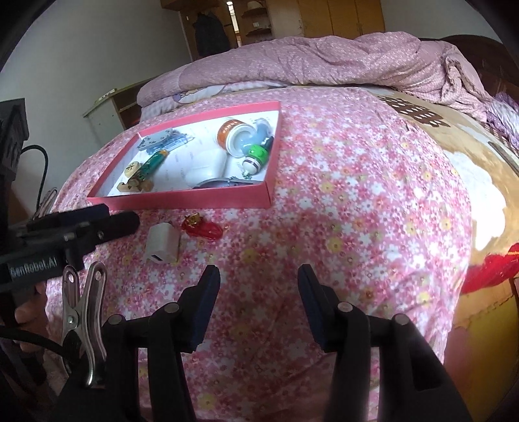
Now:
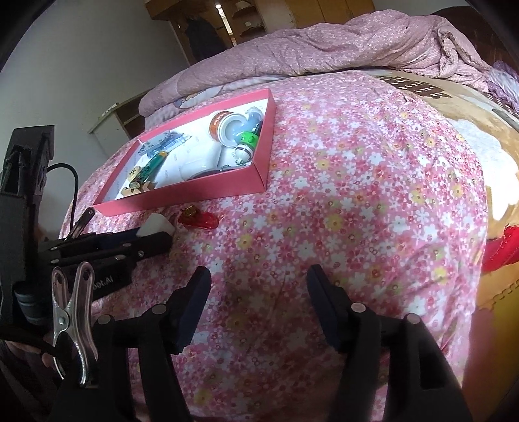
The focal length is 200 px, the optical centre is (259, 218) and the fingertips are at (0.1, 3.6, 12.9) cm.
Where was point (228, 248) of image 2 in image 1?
[233, 261]
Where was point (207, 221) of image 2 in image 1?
[210, 231]
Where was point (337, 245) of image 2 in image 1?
[337, 266]
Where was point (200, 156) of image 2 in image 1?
[206, 163]
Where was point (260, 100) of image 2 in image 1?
[268, 112]
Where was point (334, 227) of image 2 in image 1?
[335, 249]
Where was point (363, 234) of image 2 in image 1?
[360, 258]
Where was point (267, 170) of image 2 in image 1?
[273, 186]
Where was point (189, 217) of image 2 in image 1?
[193, 225]
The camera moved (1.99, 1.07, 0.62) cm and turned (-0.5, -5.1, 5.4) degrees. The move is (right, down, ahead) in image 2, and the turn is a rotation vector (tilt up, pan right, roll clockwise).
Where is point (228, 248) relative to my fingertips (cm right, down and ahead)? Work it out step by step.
Same point in image 1: (233, 261)
Lens distortion: small
With the camera's turn undone = (233, 261) rotated by (0.5, 5.1, -5.4) degrees = (255, 260)
Shift in x = 255 - 228 = 27 px
Pixels from centre = 255 - 259 = -4 px
Depth = (focal length * move right - pixels from centre * move ahead) / shift = (200 * 1.99 - (-4) * 0.62) / 27 = (398 - (-2.48)) / 27 = 400.48 / 27 = 14.8 cm
Right of the camera = (x - centre x) * depth / focal length = (228 - 259) * 14.8 / 200 = -2.3 cm
Down from the camera = (y - centre y) * depth / focal length = (248 - 218) * 14.8 / 200 = 2.2 cm
Offset = (right, down, depth) - fingertips = (-2.3, 2.2, 14.8) - (0.1, 3.6, 12.9) = (-2.4, -1.4, 1.9) cm
Between the fingers? no
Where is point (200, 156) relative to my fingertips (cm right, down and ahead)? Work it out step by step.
Same point in image 1: (206, 163)
Lens distortion: small
With the camera's turn undone = (206, 163) rotated by (0.5, 5.1, -5.4) degrees = (220, 167)
Shift in x = 220 - 200 = 20 px
Pixels from centre = 220 - 259 = -39 px
Depth = (focal length * move right - pixels from centre * move ahead) / shift = (200 * 1.99 - (-39) * 0.62) / 20 = (398 - (-24.18)) / 20 = 422.18 / 20 = 21.1 cm
Right of the camera ≈ -6.6 cm
Down from the camera ≈ -6.9 cm
Offset = (right, down, depth) - fingertips = (-6.6, -6.9, 21.1) - (0.1, 3.6, 12.9) = (-6.7, -10.5, 8.2) cm
Between the fingers? no
